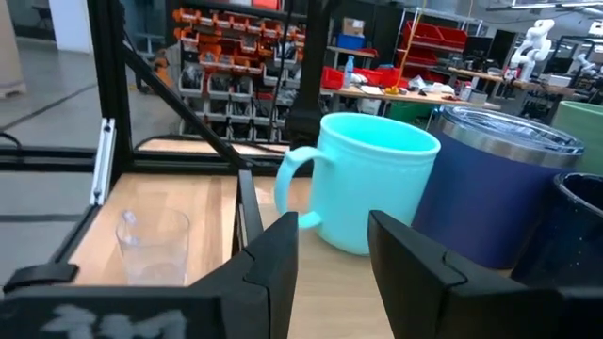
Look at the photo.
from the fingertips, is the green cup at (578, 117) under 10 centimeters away No
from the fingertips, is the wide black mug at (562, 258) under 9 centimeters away No
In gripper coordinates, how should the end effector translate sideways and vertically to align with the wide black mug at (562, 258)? Right: 13.6 centimeters, then down: 5.1 centimeters
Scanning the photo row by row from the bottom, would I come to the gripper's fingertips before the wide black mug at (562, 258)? No
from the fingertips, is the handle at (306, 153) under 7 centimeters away No
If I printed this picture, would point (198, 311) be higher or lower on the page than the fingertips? Lower
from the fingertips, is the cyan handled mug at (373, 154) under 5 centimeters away No
